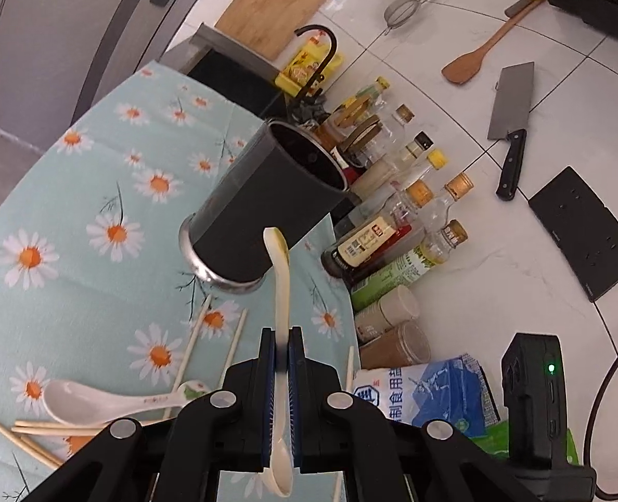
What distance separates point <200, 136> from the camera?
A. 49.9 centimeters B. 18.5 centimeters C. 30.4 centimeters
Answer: A.
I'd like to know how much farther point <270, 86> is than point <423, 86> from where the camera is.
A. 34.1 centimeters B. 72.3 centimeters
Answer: A.
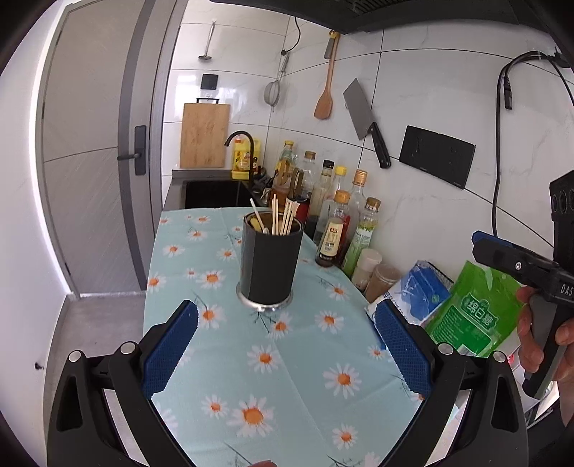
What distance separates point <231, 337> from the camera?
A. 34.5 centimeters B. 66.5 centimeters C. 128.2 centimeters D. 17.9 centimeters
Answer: A.
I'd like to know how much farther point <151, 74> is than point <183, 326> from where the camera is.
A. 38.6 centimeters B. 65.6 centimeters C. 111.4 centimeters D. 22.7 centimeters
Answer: B.
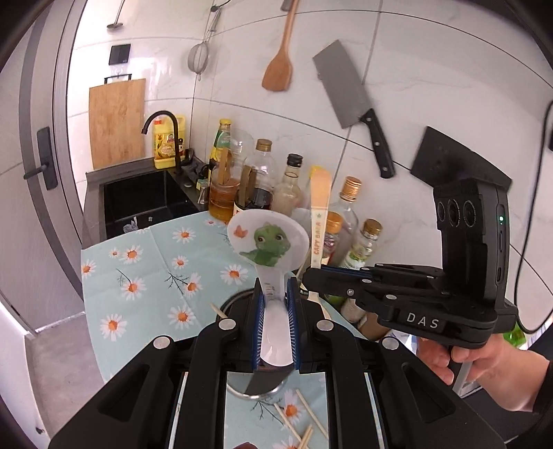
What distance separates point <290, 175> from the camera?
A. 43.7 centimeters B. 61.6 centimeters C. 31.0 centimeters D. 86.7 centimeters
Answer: A.
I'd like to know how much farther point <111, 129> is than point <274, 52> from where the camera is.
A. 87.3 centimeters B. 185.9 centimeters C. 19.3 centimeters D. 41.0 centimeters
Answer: C.
